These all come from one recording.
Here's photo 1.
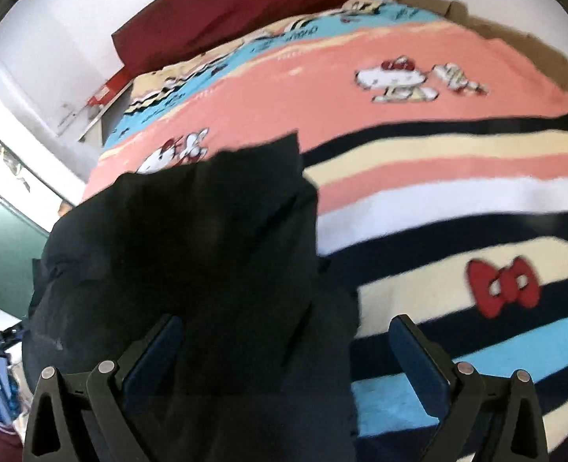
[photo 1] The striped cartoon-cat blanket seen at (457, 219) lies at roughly 7.3in from the camera.
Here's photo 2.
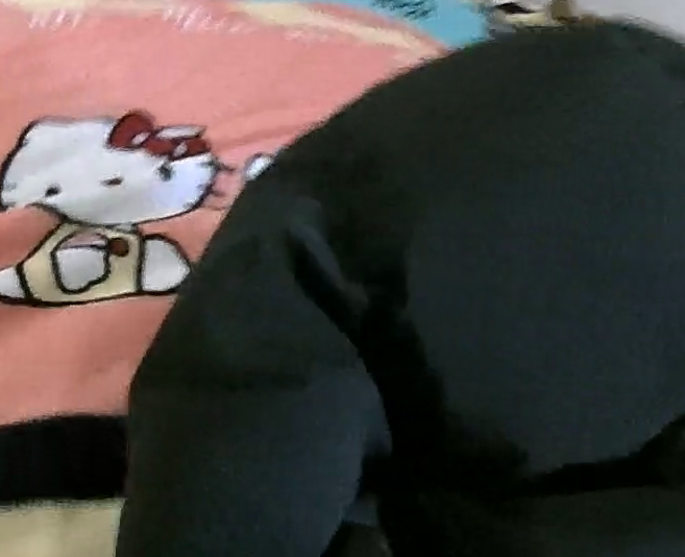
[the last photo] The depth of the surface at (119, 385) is 10.8in.
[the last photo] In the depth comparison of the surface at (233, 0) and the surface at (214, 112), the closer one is the surface at (214, 112).
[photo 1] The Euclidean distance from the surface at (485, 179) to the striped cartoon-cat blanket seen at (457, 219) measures 2.9in.
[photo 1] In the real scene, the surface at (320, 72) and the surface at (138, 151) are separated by 21.9in, point to point.
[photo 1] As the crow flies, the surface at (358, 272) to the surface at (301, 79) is 18.0in.
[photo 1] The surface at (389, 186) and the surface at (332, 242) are 3.4in apart.
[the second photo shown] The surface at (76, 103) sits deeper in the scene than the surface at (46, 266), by 4.8in.
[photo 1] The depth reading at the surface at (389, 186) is 9.4in.
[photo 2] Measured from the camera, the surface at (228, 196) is 16.2in away.
